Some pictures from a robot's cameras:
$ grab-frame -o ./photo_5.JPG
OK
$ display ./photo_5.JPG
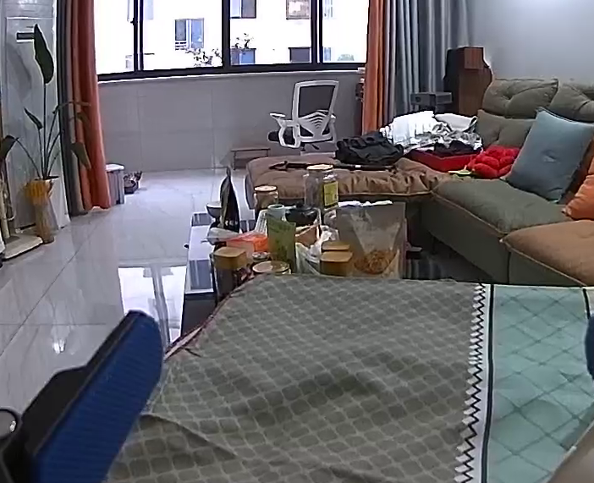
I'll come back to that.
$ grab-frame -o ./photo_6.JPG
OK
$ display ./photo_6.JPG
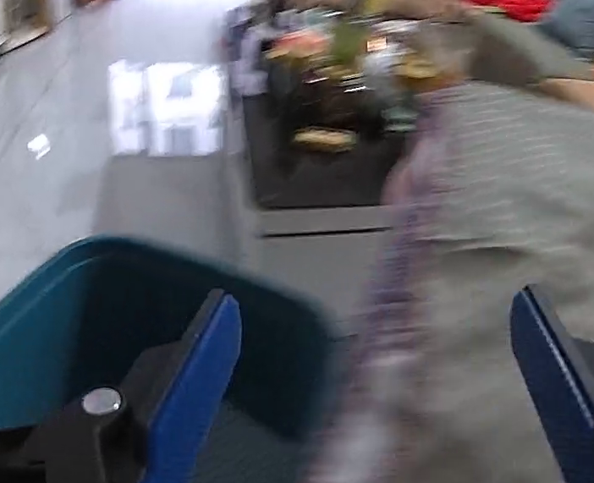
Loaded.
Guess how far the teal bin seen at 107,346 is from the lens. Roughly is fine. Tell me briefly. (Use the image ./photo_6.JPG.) About 0.3 metres.
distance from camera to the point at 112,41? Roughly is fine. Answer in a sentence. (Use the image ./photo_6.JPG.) That's 2.5 metres.
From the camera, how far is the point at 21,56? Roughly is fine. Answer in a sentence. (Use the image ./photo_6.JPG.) The camera is 2.3 metres from the point at 21,56.
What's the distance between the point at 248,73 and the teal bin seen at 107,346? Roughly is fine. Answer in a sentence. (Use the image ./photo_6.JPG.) My estimate is 1.1 metres.
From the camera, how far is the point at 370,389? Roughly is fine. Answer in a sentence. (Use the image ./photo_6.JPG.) The camera is 0.2 metres from the point at 370,389.
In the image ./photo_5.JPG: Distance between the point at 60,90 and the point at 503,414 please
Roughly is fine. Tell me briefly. Around 3.5 metres.
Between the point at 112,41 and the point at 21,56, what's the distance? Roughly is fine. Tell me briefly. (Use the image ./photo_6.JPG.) 0.5 metres
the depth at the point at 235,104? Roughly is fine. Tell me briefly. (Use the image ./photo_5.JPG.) Around 4.5 metres.
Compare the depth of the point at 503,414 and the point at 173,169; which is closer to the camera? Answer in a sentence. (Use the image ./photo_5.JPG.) The point at 503,414 is closer.
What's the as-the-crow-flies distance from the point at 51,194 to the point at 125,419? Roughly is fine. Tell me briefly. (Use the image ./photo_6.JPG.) Just about 1.6 metres.
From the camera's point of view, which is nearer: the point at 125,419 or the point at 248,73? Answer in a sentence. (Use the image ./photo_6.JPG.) The nearer one is the point at 125,419.
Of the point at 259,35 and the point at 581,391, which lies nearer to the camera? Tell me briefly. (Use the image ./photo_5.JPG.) The point at 581,391, I think.
